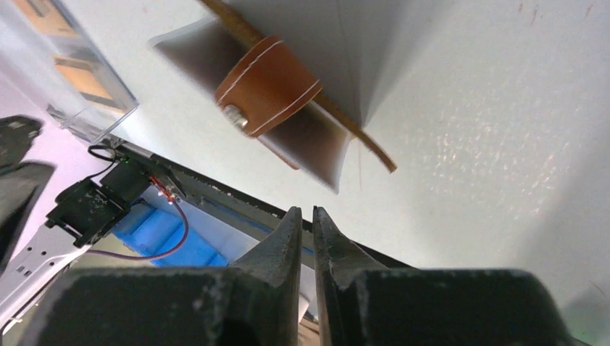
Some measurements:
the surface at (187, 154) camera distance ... 391 millimeters.
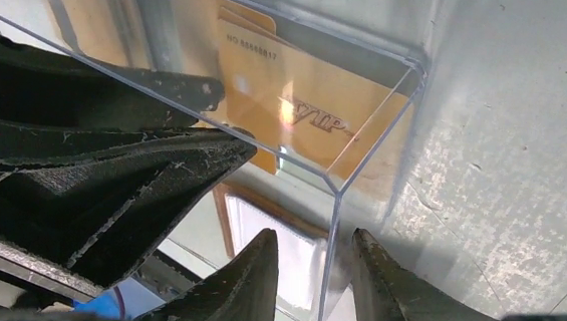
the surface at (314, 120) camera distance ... 184 millimeters.
